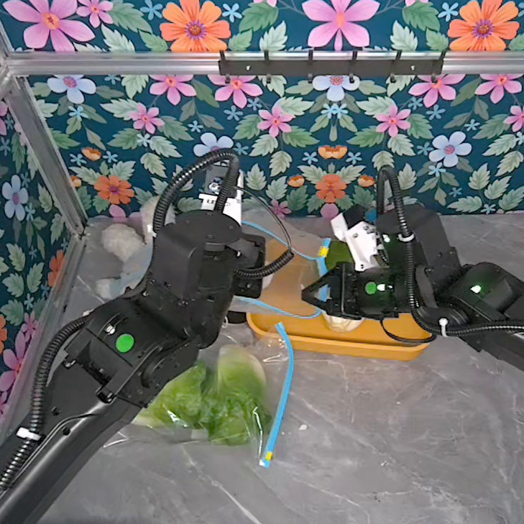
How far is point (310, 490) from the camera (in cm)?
85.4
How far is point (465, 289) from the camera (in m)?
0.541
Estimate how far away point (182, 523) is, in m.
0.821
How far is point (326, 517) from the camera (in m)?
0.828
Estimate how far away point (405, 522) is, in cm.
82.0
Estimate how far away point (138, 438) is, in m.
0.870
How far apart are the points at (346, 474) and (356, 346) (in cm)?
21.4
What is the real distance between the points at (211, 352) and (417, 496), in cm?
41.4
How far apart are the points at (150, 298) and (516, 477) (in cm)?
70.0
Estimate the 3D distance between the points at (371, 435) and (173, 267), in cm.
59.8
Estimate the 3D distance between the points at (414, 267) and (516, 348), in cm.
13.1
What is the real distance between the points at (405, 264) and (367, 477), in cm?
46.1
